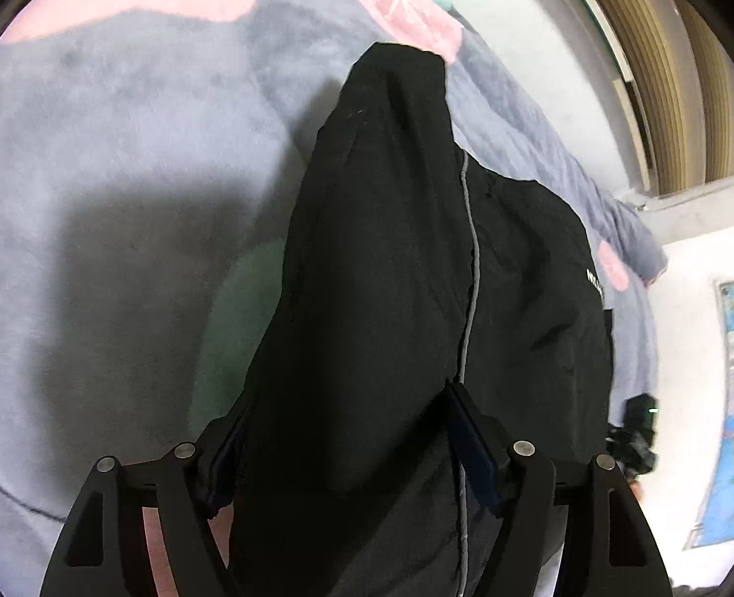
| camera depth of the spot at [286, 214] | 5.0 in |
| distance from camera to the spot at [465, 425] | 3.4 in |
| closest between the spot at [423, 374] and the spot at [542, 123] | the spot at [423, 374] |
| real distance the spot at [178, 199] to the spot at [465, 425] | 5.1 in |
